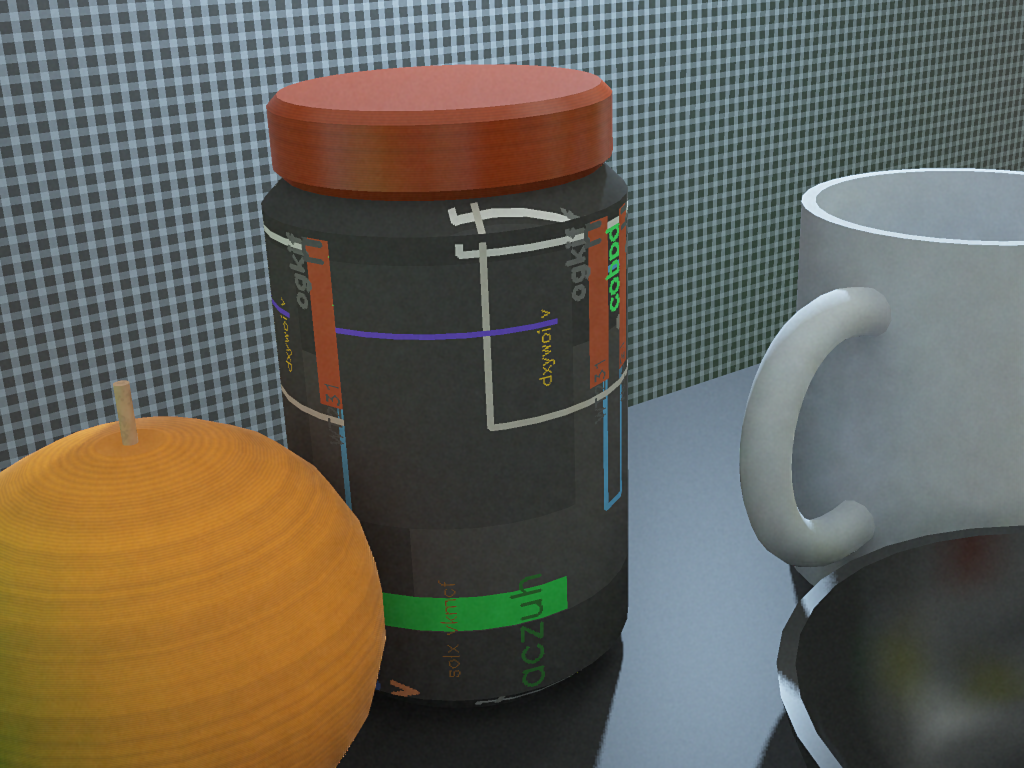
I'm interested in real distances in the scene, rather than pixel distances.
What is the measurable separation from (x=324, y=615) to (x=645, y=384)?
0.646m

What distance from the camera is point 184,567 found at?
0.597ft

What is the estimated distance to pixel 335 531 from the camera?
203 mm

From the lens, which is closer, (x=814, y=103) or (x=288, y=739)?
(x=288, y=739)

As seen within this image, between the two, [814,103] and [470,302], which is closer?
[470,302]

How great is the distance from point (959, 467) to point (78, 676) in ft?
0.566

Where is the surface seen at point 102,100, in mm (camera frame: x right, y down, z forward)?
(-185, -128, 567)

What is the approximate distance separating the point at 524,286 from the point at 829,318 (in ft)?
0.208

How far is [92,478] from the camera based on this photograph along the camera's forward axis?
7.54 inches

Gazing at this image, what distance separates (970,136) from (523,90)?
32.87 inches

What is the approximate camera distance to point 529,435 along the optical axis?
22.4 centimetres

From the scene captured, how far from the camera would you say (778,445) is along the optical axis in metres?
0.237

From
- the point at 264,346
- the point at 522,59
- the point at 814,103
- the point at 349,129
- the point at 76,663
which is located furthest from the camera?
the point at 814,103

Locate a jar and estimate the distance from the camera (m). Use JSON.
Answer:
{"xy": [462, 358], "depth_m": 0.216}

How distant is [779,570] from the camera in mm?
295

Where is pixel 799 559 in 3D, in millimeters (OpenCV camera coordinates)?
(58, 36, 254)

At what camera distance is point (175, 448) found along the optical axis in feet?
0.654

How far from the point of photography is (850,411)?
0.265m
